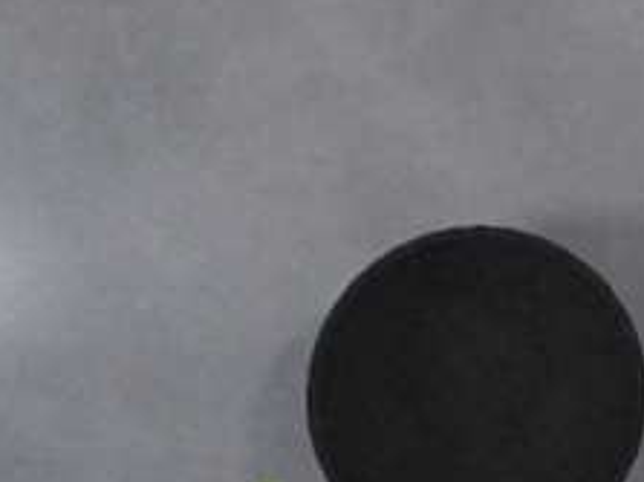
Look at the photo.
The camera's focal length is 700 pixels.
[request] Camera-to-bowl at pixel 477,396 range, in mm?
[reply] around 237 millimetres
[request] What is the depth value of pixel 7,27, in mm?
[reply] around 263 millimetres
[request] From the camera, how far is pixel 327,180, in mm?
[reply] around 246 millimetres
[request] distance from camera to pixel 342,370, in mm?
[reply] around 229 millimetres
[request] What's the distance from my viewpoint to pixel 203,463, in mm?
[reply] around 258 millimetres
